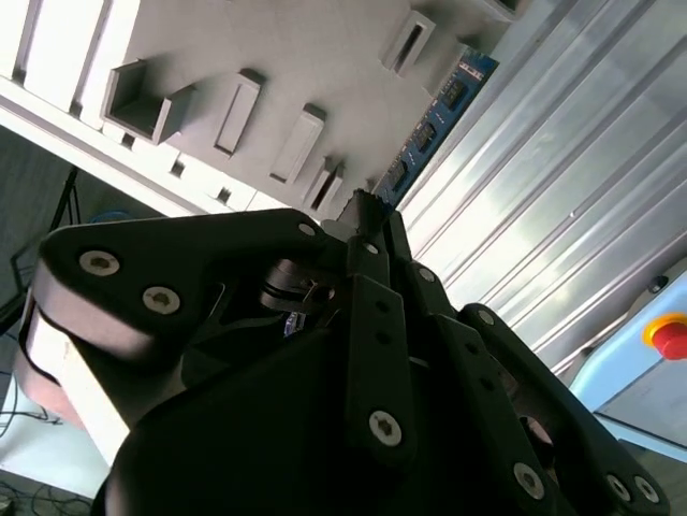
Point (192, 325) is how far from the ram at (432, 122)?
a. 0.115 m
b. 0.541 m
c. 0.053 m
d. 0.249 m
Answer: a
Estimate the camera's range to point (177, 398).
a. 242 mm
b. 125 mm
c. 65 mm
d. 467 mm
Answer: c
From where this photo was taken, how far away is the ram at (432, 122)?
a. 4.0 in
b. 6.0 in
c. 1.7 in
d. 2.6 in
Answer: b
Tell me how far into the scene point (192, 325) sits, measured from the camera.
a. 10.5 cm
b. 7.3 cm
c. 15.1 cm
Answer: b
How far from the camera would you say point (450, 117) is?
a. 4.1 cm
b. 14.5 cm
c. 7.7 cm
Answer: b
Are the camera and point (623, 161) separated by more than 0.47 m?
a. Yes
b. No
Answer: b
